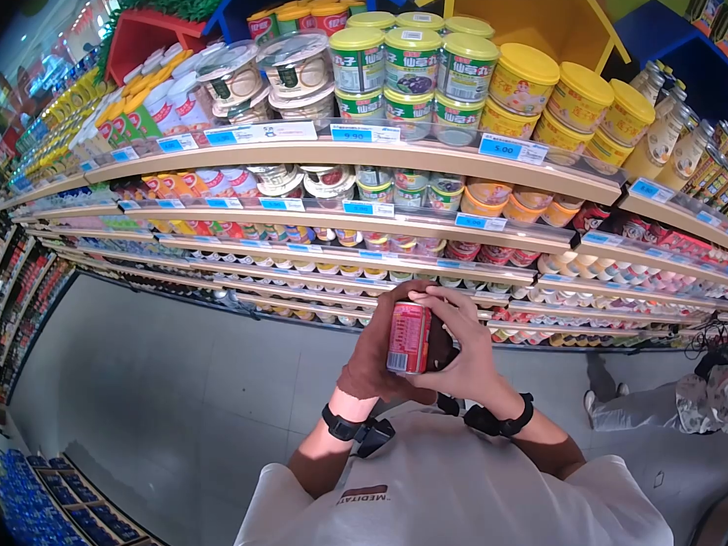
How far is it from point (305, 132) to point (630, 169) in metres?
0.503

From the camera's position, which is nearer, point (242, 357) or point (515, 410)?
point (515, 410)

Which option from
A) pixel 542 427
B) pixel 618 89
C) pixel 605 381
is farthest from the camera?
pixel 605 381

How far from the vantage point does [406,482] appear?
0.265 m

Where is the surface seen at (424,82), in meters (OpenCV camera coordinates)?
(0.066, -0.228, 0.303)

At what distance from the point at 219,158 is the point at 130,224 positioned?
62.9 centimetres

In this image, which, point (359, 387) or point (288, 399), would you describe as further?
point (288, 399)

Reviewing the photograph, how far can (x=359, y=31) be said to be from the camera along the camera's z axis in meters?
0.272

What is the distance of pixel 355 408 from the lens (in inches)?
15.33

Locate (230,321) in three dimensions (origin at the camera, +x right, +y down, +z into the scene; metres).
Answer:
(-0.841, 0.294, 1.745)

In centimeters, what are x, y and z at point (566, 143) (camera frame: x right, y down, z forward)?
(26.9, -18.0, 31.5)

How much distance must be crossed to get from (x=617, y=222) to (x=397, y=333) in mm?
534

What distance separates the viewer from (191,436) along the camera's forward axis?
1.287 m

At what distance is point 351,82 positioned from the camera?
1.024ft

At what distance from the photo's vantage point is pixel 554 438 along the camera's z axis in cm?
34.4

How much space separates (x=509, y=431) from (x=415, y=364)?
188 mm

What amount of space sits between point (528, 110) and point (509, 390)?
0.377 meters

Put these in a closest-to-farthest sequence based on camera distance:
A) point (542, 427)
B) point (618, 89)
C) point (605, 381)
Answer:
point (618, 89), point (542, 427), point (605, 381)

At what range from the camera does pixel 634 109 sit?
23.2 centimetres

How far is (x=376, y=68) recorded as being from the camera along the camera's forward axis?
0.299 meters

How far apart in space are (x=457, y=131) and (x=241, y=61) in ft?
1.012

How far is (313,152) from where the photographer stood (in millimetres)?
460

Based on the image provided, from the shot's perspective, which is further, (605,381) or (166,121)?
(605,381)
